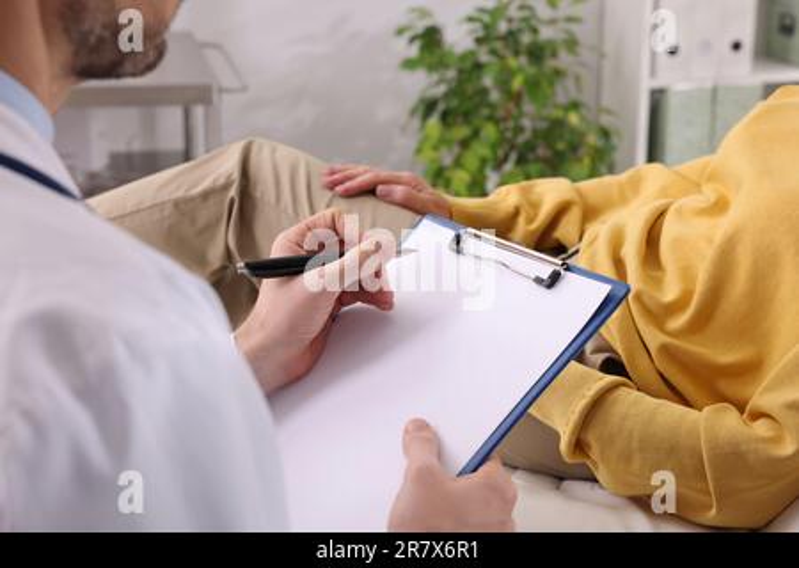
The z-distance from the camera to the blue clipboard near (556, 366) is 125 cm.
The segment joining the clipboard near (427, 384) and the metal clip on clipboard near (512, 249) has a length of 14 cm.
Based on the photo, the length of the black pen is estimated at 14 cm.
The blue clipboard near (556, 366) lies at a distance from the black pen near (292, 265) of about 24 cm.
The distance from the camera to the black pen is 136 cm.
